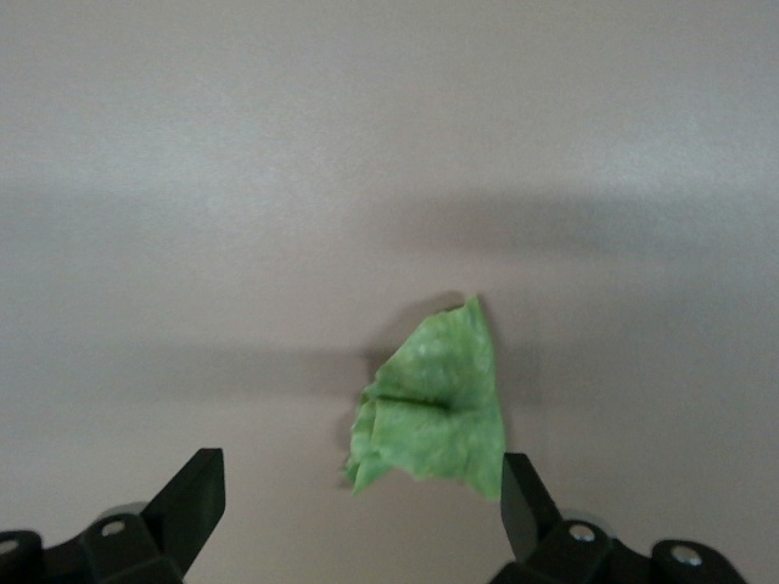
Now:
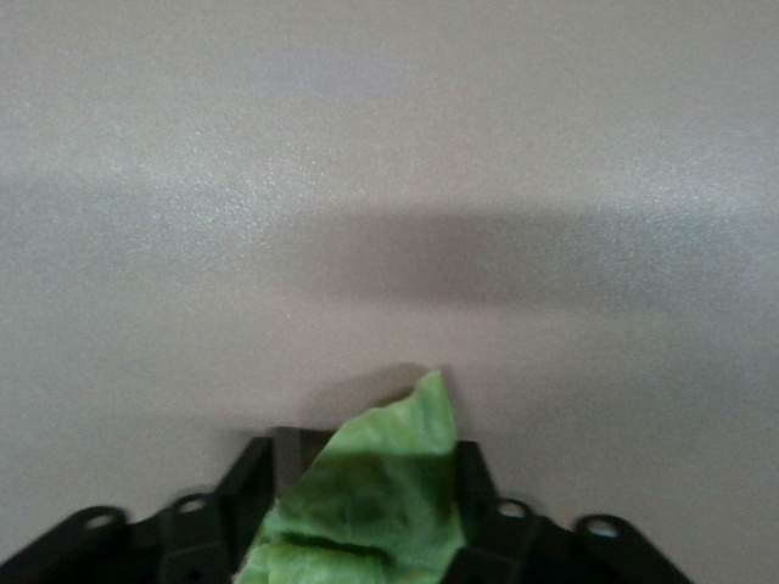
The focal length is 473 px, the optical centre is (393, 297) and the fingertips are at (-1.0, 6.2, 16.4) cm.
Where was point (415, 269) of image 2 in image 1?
[460, 233]
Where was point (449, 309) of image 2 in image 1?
[481, 257]
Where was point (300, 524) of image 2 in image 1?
[391, 389]
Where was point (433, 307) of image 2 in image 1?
[471, 256]
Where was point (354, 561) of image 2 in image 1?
[425, 406]
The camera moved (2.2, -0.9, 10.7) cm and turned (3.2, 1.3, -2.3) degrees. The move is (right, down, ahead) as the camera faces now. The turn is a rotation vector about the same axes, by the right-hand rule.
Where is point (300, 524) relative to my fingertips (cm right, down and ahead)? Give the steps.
Match in image 1: (391, 389)
Lens distortion: small
With the camera's turn undone = (391, 389) rotated by (-3.2, -1.3, 2.3) degrees = (376, 416)
Shift in y = 416 - 524 = -108 px
Pixels from centre = 416 - 297 = 119 px
Depth = (focal length * move down - pixels from centre * move ahead) / shift = (473 * (-0.9) - 119 * 10.7) / (-108) = (-425.7 - 1273.3) / (-108) = -1699 / (-108) = 15.7 cm
Right of the camera = (x - centre x) * depth / focal length = (300 - 393) * 15.7 / 473 = -3.1 cm
Down from the camera = (y - centre y) * depth / focal length = (524 - 297) * 15.7 / 473 = 7.5 cm
Offset = (right, down, depth) - fingertips = (-3.1, 7.5, 15.7) - (-1.0, 6.2, 16.4) = (-2.1, 1.3, -0.7) cm
Between the fingers? maybe
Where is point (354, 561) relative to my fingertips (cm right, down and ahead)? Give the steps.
Match in image 1: (425, 406)
Lens distortion: small
With the camera's turn undone = (425, 406) rotated by (-3.2, -1.3, 2.3) degrees = (410, 435)
Shift in y = 435 - 561 = -126 px
Pixels from centre = 435 - 297 = 138 px
Depth = (focal length * move down - pixels from centre * move ahead) / shift = (473 * (-0.9) - 138 * 10.7) / (-126) = (-425.7 - 1476.6) / (-126) = -1902.3 / (-126) = 15.1 cm
Right of the camera = (x - centre x) * depth / focal length = (354 - 393) * 15.1 / 473 = -1.2 cm
Down from the camera = (y - centre y) * depth / focal length = (561 - 297) * 15.1 / 473 = 8.4 cm
Offset = (right, down, depth) - fingertips = (-1.2, 8.4, 15.1) - (-1.0, 6.2, 16.4) = (-0.2, 2.2, -1.3) cm
Between the fingers? no
